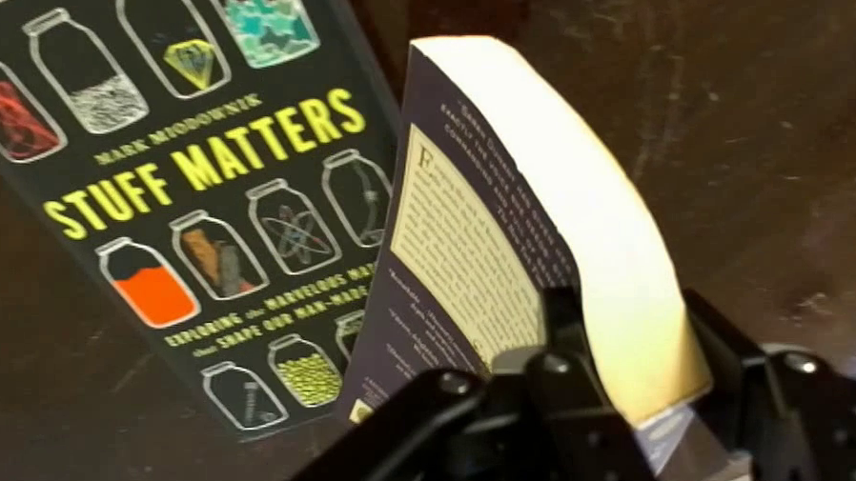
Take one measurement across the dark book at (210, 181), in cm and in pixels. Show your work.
True span ≈ 14.9 cm
Edge pixels: (68, 249), (390, 96)
Span in pixels = √((390 − 68)² + (249 − 96)²) = 357 px
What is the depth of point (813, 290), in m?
0.396
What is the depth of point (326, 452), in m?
0.102
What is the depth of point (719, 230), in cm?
36.0
